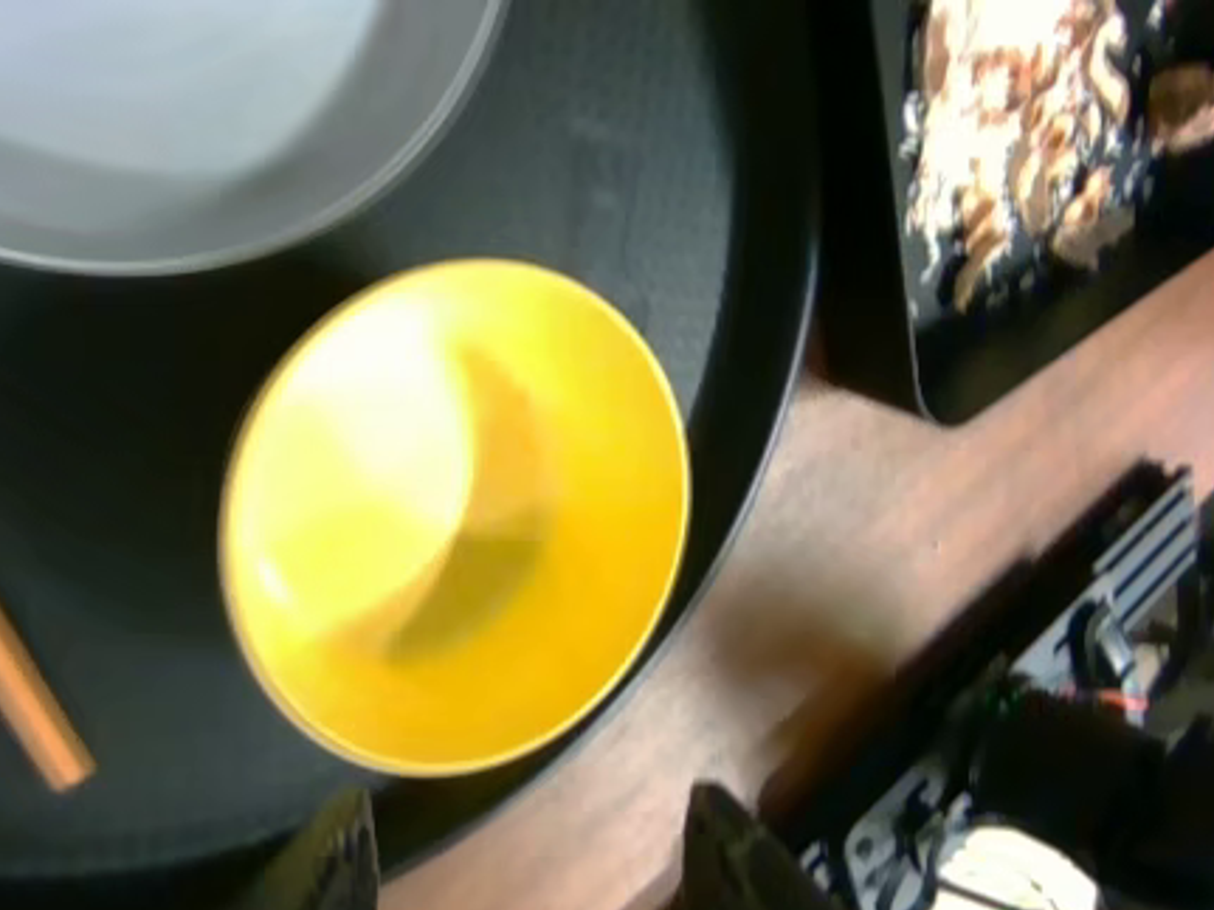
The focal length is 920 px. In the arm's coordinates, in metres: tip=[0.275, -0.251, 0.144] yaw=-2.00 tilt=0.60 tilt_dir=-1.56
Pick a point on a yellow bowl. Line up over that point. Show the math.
Yellow bowl: at (457, 494)
Spot straight below the gripper: (244, 570)
Gap right in the picture: about 0.069 m
Gap up in the picture: about 0.003 m
Picture right, in the arm's axes = (cos(yaw), sin(yaw)) = (cos(-2.00), sin(-2.00)) = (-0.416, -0.909)
Picture up, in the arm's axes = (-sin(yaw), cos(yaw)) = (0.909, -0.416)
Move = gap right * picture right + gap up * picture up = 0.069 * (-0.416, -0.909) + 0.003 * (0.909, -0.416) = (-0.026, -0.064) m
New position = tip + move = (0.275, -0.251) + (-0.026, -0.064) = (0.249, -0.315) m
Length of the move = sqrt((-0.026)^2 + (-0.064)^2) = 0.069 m
Already lined up (within 0.02 m)? 0.069 >= 0.02, so no
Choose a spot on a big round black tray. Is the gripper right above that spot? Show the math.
Big round black tray: at (621, 170)
Spot straight below the gripper: (244, 570)
Gap right in the picture: about 0.123 m
Gap up in the picture: about 0.094 m
Picture right, in the arm's axes = (cos(yaw), sin(yaw)) = (cos(-2.00), sin(-2.00)) = (-0.416, -0.909)
Picture up, in the arm's axes = (-sin(yaw), cos(yaw)) = (0.909, -0.416)
Move = gap right * picture right + gap up * picture up = 0.123 * (-0.416, -0.909) + 0.094 * (0.909, -0.416) = (0.034, -0.151) m
New position = tip + move = (0.275, -0.251) + (0.034, -0.151) = (0.309, -0.402) m
Length of the move = sqrt(0.034^2 + (-0.151)^2) = 0.155 m
Lined up (within 0.02 m)? 0.155 >= 0.02, so no
